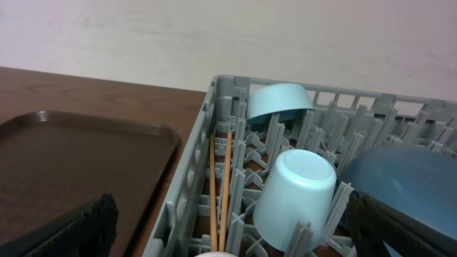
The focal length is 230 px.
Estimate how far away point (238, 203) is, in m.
0.245
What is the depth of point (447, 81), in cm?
54.5
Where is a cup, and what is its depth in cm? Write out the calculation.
Position in the image: (294, 200)
Edges: (261, 193), (328, 208)
Span in pixels = √((328 - 261)² + (208 - 193)²) = 69 px
True span ≈ 6.3 cm
Distance = focal length · true span / span in pixels = 230 · 6.3 / 69 = 21.0 cm
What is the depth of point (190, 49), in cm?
57.6
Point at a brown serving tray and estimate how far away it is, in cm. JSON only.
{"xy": [75, 156], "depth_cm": 35.7}
